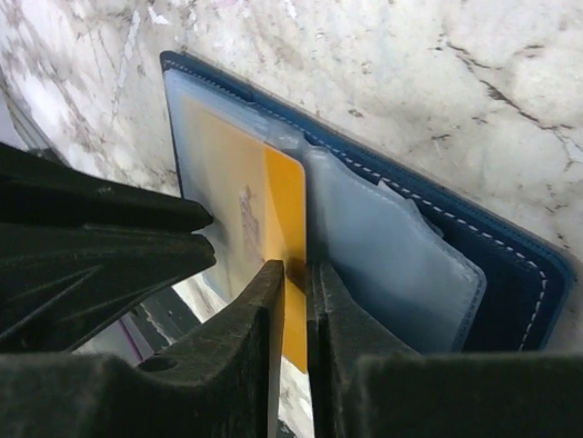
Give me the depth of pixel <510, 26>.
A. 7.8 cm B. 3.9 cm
A. 7.8 cm

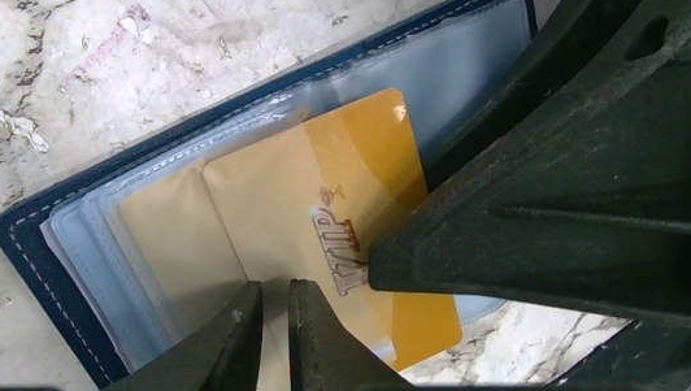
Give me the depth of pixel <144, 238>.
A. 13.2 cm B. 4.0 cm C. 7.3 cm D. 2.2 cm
A. 13.2 cm

